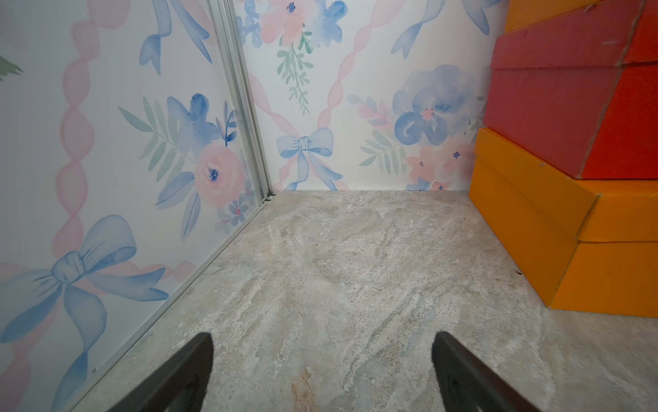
right shift needed to reach the bottom orange box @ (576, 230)? Write 1 for yes and 0 for no.
1
How far forward of the tool tip is the bottom orange box, along the tool axis? No need to be exact.
100 millimeters
